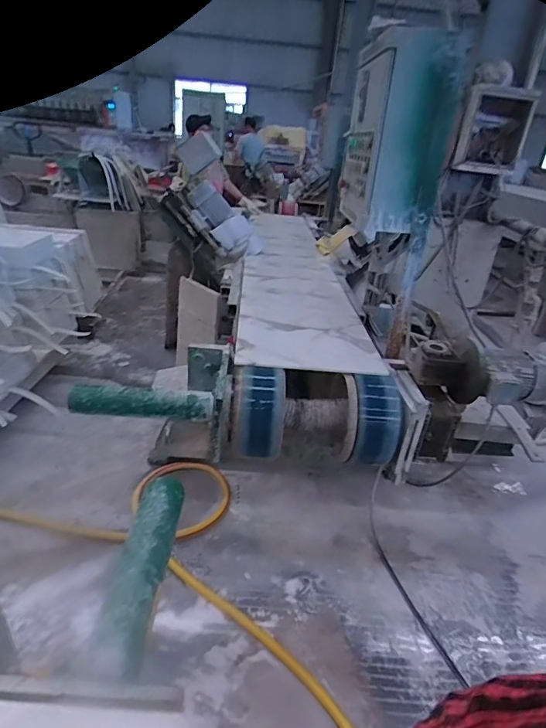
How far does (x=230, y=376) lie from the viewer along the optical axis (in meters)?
1.24

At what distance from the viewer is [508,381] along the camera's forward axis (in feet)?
3.84

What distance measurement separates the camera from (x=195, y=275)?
7.853 ft

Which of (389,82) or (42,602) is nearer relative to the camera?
(389,82)

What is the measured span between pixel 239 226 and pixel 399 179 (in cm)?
119.8

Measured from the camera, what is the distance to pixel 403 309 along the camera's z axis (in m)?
1.39

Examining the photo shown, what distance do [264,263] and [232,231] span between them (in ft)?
0.82

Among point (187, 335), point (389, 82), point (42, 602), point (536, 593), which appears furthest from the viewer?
point (187, 335)

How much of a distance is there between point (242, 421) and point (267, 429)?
0.238 ft

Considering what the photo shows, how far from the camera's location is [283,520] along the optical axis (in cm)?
167.2

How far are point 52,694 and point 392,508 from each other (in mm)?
1503

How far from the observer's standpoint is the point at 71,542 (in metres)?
1.51

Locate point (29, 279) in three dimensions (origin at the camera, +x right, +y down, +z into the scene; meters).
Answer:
(-1.145, -0.398, 2.026)

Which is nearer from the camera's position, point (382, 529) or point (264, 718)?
point (264, 718)

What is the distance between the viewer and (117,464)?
1850mm

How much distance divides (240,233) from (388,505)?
1.51 meters

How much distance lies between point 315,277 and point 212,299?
0.51 m

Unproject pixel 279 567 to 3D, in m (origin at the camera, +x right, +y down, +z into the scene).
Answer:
(0.023, 0.718, 1.520)

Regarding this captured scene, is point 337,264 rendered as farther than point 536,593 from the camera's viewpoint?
Yes

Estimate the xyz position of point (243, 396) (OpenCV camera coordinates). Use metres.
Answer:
(-0.080, 0.087, 1.166)

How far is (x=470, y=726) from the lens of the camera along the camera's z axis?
0.28m

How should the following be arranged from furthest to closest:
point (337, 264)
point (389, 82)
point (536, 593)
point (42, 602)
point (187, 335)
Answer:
1. point (337, 264)
2. point (187, 335)
3. point (536, 593)
4. point (42, 602)
5. point (389, 82)

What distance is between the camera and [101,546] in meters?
1.50
